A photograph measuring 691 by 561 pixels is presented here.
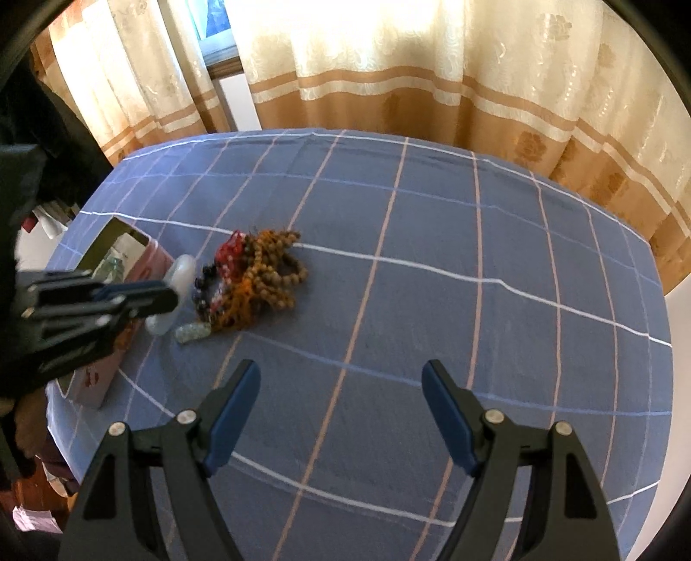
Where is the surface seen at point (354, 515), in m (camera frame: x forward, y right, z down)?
(0.129, 0.011, 0.146)

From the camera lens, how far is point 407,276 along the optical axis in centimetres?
20.7

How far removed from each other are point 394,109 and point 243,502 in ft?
2.549

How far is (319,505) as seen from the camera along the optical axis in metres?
0.135

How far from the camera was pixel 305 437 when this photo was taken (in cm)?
15.9

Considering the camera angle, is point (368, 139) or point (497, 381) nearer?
point (497, 381)

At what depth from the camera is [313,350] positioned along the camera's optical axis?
18.8 centimetres

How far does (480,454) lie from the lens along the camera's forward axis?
0.058 metres

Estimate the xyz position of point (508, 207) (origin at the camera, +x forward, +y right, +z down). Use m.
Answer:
(0.230, 0.183, -0.093)

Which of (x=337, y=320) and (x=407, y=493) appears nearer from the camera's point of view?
(x=407, y=493)

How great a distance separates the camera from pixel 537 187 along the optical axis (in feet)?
0.793

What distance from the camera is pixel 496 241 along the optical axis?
0.212 metres

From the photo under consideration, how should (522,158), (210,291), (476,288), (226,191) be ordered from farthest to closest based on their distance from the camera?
(522,158) → (226,191) → (210,291) → (476,288)

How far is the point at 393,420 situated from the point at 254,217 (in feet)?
0.751

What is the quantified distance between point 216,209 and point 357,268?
0.187 meters

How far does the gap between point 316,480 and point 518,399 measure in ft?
0.504

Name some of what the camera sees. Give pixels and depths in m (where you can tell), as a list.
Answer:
- white bangle (184, 266)
- pink box (149, 261): 0.207 m

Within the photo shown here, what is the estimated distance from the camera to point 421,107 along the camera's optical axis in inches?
21.01
